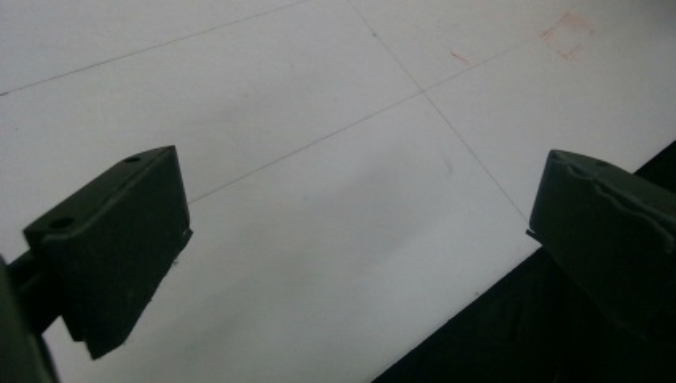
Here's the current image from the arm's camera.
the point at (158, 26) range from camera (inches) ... 7.7
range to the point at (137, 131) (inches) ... 6.6
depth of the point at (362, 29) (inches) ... 8.7
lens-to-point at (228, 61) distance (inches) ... 7.6
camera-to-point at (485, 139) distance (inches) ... 8.0
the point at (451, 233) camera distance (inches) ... 6.9
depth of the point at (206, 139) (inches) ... 6.8
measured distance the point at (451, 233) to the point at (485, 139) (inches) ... 2.6
